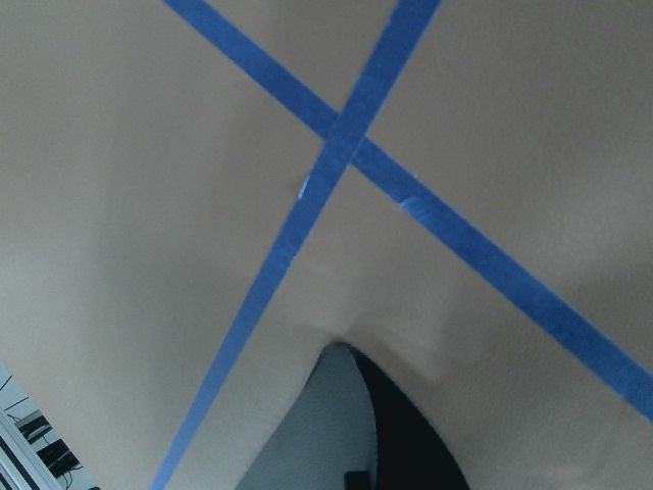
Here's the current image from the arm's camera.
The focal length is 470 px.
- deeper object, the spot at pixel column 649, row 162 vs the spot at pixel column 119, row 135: spot at pixel column 119, row 135
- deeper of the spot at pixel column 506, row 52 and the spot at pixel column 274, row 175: spot at pixel column 274, row 175
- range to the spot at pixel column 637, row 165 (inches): 4.1
